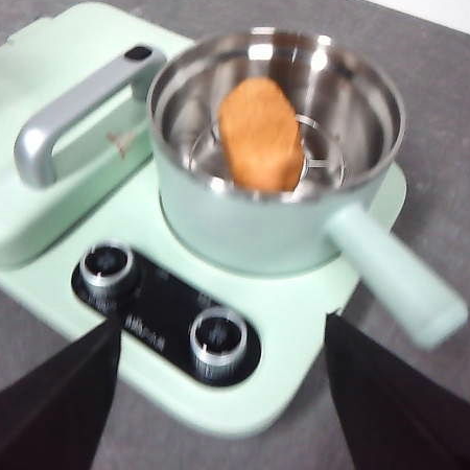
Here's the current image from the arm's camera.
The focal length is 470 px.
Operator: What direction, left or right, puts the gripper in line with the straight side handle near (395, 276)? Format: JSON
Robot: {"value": "right"}
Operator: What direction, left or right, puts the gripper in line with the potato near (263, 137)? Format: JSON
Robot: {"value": "right"}
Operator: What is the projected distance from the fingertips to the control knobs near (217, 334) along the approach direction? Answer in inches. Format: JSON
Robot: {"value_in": 4.8}
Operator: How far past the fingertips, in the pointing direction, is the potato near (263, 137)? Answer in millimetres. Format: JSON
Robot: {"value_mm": 175}
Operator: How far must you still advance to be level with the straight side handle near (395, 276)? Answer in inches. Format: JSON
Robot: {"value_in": 4.4}
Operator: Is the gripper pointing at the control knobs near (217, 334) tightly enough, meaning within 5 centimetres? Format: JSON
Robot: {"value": false}
